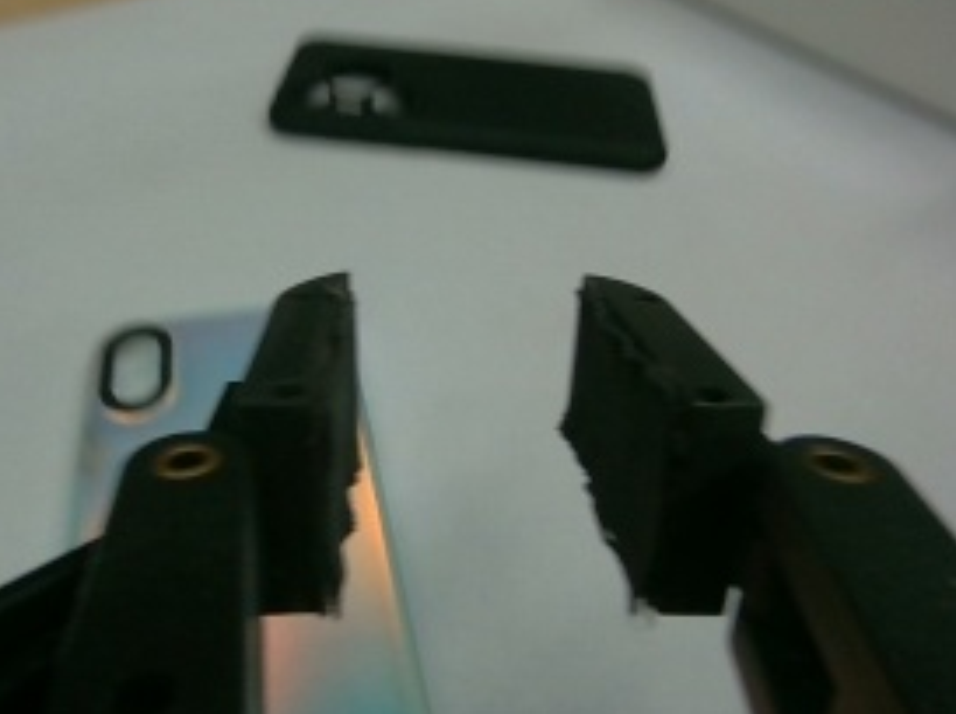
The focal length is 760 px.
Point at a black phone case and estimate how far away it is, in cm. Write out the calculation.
Pixel: (376, 96)
Opposite edges: (284, 83), (657, 123)
Size in the image = √((657 - 284)² + (123 - 83)²) = 375 px
Physical size ≈ 15.9 cm
Depth = focal length · physical size / size in the image = 760 · 15.9 / 375 = 32.2 cm
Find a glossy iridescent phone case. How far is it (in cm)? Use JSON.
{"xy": [341, 656], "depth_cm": 16.9}
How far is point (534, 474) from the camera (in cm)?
20.6
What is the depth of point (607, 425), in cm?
9.3
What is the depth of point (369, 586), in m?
0.180
